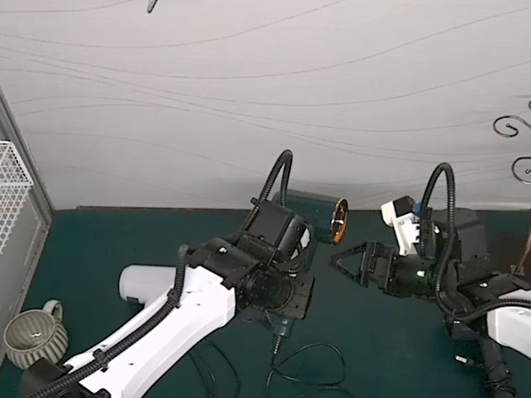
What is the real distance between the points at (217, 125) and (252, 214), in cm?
47.9
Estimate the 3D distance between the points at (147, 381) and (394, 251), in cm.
41.5
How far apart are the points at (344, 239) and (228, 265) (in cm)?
32.4
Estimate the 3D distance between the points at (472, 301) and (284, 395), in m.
0.41
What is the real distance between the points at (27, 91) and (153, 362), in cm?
75.8
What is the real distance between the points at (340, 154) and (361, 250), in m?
0.43
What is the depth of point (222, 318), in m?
0.59
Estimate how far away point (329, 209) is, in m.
0.82
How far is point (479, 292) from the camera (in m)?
0.68
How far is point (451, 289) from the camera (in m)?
0.71
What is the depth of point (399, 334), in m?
1.09
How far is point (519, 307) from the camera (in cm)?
62.9
